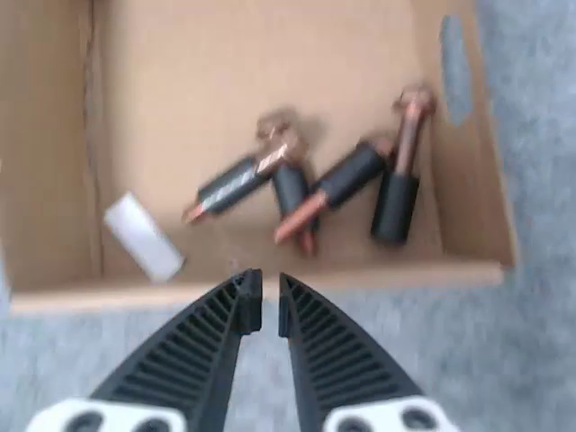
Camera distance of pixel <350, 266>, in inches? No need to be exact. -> 7
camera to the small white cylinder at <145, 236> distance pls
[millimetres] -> 219
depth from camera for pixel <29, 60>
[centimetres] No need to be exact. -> 18
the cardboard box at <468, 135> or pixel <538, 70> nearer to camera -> cardboard box at <468, 135>
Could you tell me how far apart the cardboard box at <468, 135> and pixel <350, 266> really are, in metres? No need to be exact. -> 0.08
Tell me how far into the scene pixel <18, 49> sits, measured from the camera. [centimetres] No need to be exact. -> 18
